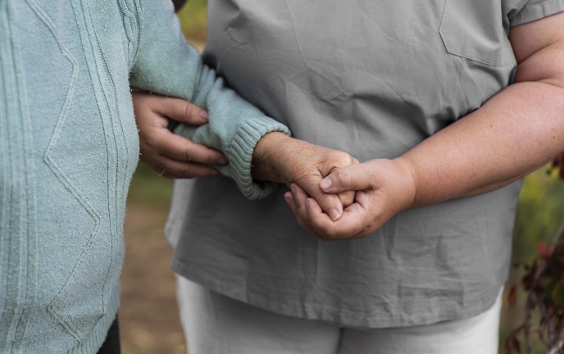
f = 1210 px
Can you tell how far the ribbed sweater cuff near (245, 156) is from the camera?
About 1516 mm
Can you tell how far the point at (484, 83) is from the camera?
About 1537 mm
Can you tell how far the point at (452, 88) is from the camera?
About 1514 mm
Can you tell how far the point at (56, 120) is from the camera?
About 1287 mm
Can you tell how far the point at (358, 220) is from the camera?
About 1443 mm
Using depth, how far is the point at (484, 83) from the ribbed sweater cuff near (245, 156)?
About 318 mm
